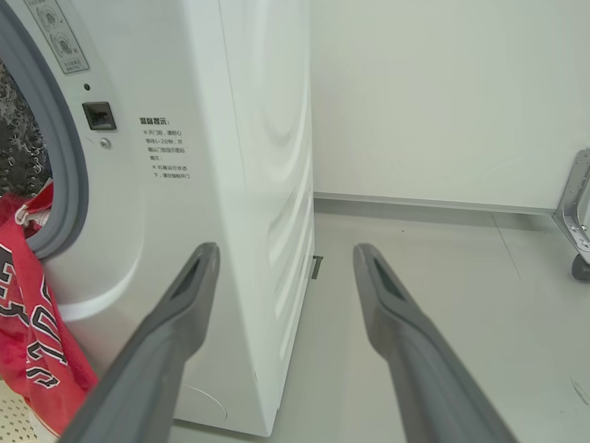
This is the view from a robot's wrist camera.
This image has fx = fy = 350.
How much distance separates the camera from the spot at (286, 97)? Around 43.9 cm.
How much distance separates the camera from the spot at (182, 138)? Around 22.5 cm.
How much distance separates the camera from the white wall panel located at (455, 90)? Around 73.5 cm.
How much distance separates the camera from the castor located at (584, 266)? Around 69.4 cm.
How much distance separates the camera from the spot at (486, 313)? Around 65.2 cm.
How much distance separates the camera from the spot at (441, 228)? Around 88.8 cm.
